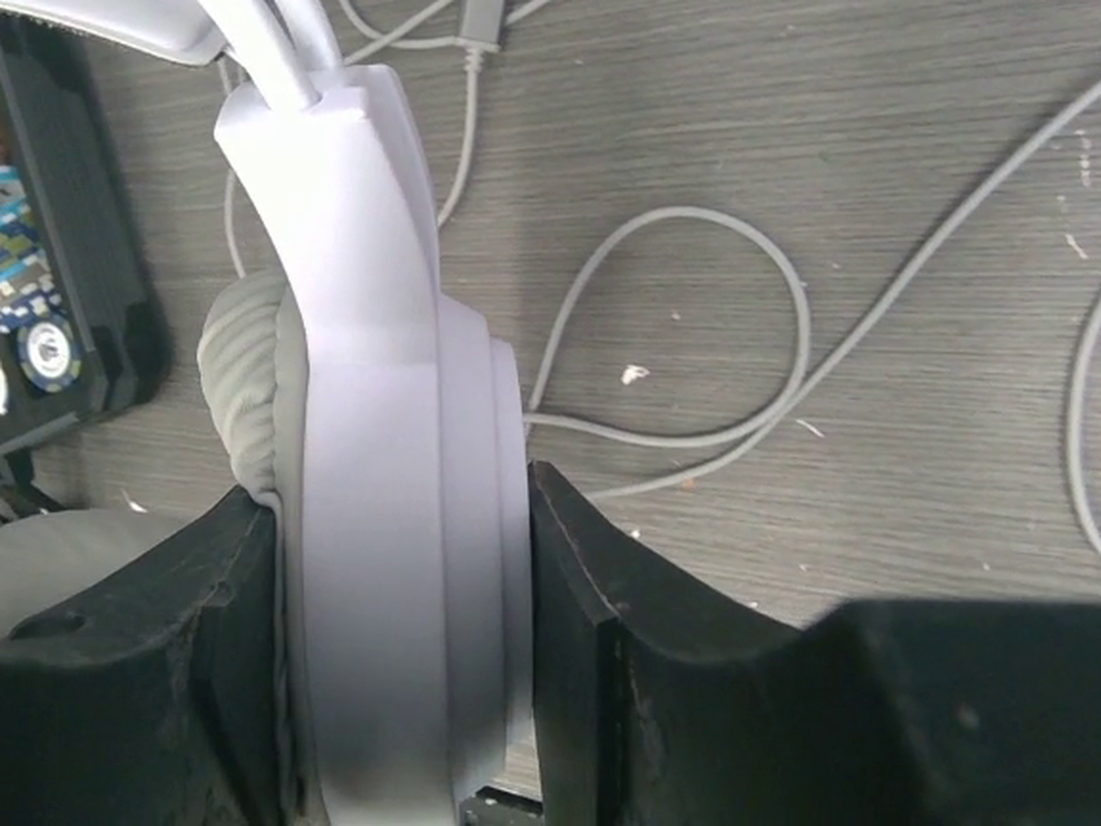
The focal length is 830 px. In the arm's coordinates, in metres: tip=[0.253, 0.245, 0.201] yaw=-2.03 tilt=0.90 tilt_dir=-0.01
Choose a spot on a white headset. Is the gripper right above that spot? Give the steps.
White headset: pixel (360, 385)
Spot straight below the gripper: (658, 384)
Offset right in the image ≈ 0.009 m (as if seen from straight overhead; perspective puts the point's pixel left of the landing spot)
Offset up in the image ≈ 0.019 m
Image right, in the arm's axes = (cos(yaw), sin(yaw)) = (cos(-2.03), sin(-2.03)) = (-0.443, -0.896)
Image up, in the arm's axes = (-sin(yaw), cos(yaw)) = (0.896, -0.443)
Move = offset right × image right + offset up × image up = 0.009 × (-0.443, -0.896) + 0.019 × (0.896, -0.443) = (0.013, -0.016) m
New position = tip + move = (0.253, 0.245) + (0.013, -0.016) = (0.266, 0.229) m
Distance to move = √(0.013² + (-0.016)²) = 0.021 m
Lined up (within 0.02 m)? 0.021 ≥ 0.02, so no
